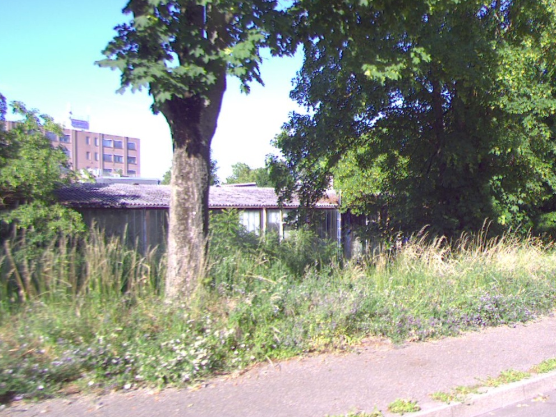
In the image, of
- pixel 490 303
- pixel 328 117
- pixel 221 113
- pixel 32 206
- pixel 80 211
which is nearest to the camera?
pixel 221 113

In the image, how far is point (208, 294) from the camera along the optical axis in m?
6.13

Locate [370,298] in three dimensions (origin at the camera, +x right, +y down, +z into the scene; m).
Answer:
(1.17, 1.10, 6.93)

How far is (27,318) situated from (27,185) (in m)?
20.5

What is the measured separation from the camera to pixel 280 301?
638 cm

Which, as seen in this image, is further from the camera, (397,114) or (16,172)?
(16,172)

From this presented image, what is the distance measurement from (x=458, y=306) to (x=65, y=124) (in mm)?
21702

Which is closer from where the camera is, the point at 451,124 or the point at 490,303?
the point at 490,303

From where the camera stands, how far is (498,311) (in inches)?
284

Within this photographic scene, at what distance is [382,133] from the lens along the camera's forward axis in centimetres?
1837

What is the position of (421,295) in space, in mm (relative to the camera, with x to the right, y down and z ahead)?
(2015, 1174, 7589)

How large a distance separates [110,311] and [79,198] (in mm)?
22908

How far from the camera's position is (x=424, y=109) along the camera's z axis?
15038mm

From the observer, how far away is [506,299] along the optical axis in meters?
7.38

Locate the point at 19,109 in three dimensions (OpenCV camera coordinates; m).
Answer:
(-10.14, -3.79, 24.53)

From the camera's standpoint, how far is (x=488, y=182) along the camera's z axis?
545 inches

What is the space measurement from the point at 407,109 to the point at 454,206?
3141mm

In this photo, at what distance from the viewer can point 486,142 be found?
1329cm

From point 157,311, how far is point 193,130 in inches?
74.3

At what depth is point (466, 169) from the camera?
1471 cm

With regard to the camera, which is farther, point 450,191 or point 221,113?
point 450,191

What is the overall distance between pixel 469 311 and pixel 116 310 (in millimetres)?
4274

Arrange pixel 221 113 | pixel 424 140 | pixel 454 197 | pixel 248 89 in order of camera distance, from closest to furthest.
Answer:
pixel 248 89 → pixel 221 113 → pixel 454 197 → pixel 424 140
